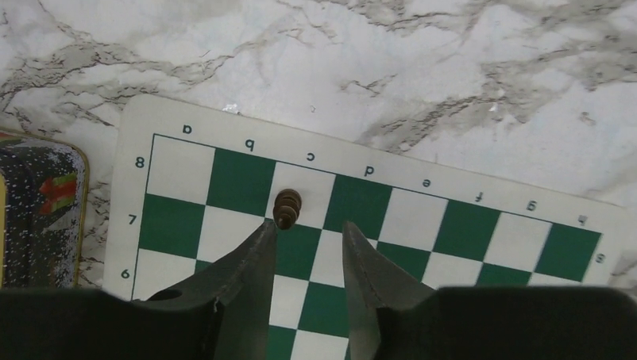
> Give me the range from the camera to point (x=384, y=97). [centimeters] Just the number.
20.6
> whats closer to the camera point (x=337, y=327) or point (x=246, y=267)
point (x=246, y=267)
> What's the distance from my viewpoint to point (x=186, y=32) in centimeters? Just the number.
19.6
